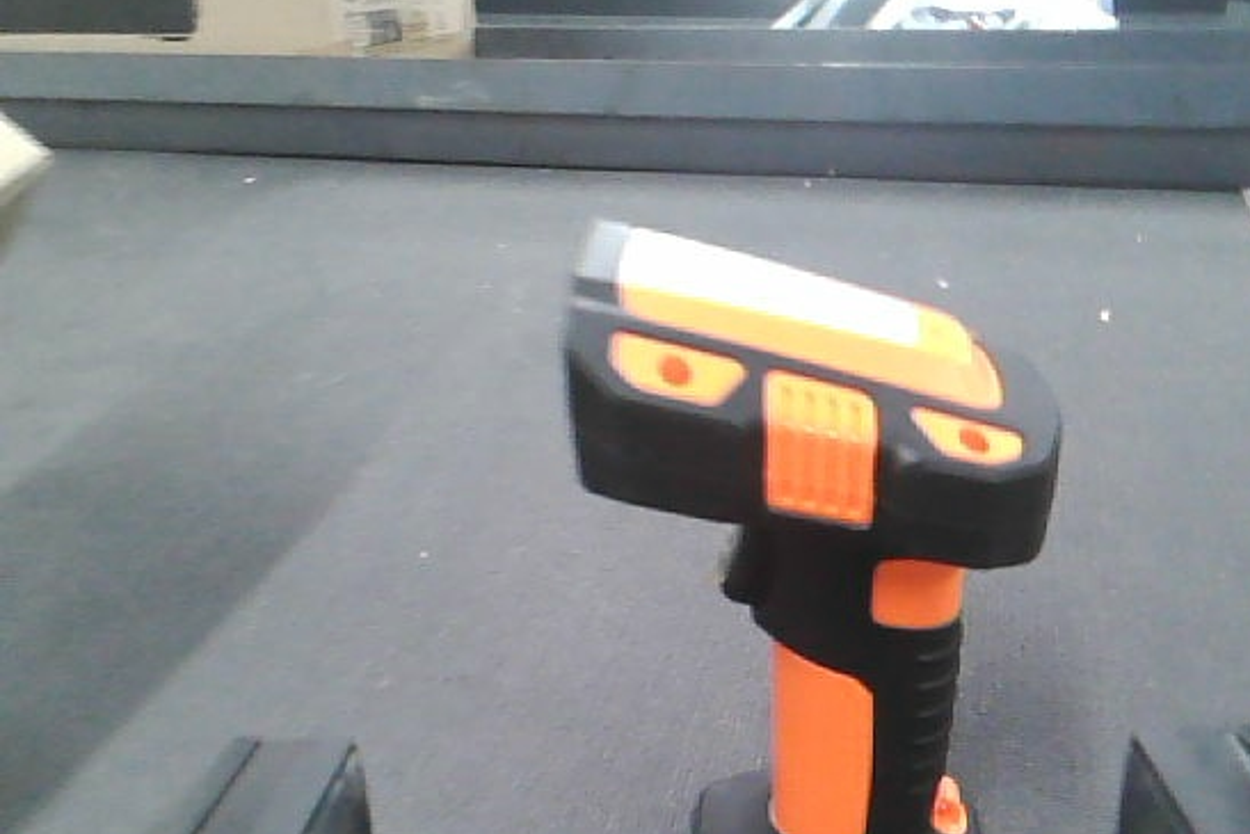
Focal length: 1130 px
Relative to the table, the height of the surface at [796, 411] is 164 mm.
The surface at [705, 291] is 180 mm above the table.
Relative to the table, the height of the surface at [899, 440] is 157 mm.
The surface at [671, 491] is 151 mm above the table.
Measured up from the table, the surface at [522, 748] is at 0 mm.
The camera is 270 mm above the table.
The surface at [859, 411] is 162 mm above the table.
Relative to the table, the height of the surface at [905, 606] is 108 mm.
